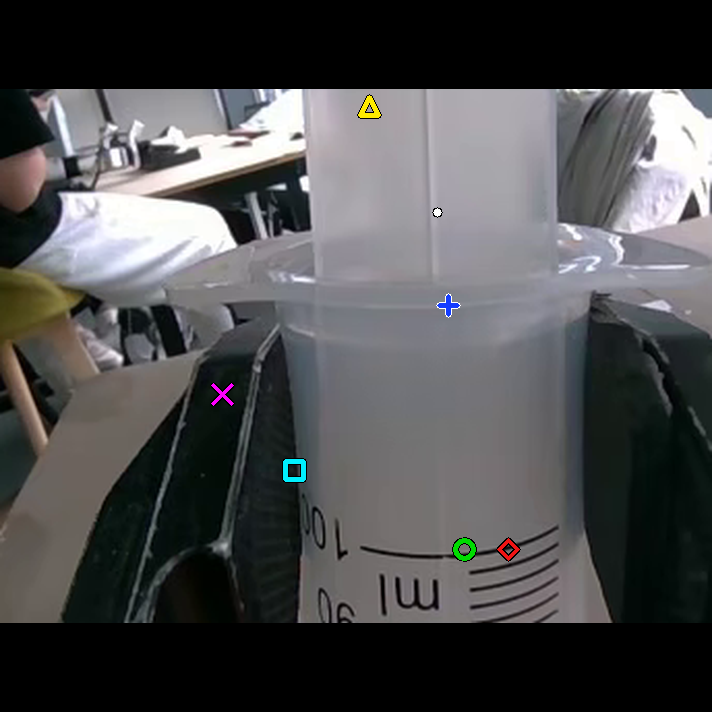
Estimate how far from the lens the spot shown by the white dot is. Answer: 81 mm.
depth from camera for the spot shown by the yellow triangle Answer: 80 mm.
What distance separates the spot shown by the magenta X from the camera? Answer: 80 mm.
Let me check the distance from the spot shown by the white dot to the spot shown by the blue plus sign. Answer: 9 mm.
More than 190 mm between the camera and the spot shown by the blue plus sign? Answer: Nope.
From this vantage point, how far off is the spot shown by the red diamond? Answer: 88 mm.
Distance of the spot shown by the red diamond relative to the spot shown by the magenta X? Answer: 34 mm.
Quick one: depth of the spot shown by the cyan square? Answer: 93 mm.
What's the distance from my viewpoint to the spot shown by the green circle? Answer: 87 mm.
